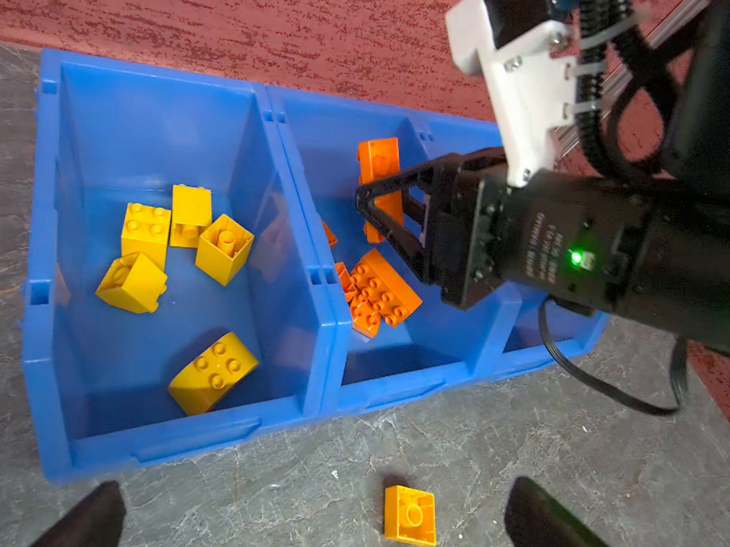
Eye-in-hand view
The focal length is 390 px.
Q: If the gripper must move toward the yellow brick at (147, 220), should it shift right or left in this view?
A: left
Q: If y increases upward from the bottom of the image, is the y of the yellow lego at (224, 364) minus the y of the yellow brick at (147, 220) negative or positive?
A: negative
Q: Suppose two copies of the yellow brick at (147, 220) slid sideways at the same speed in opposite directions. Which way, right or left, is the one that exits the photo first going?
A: left
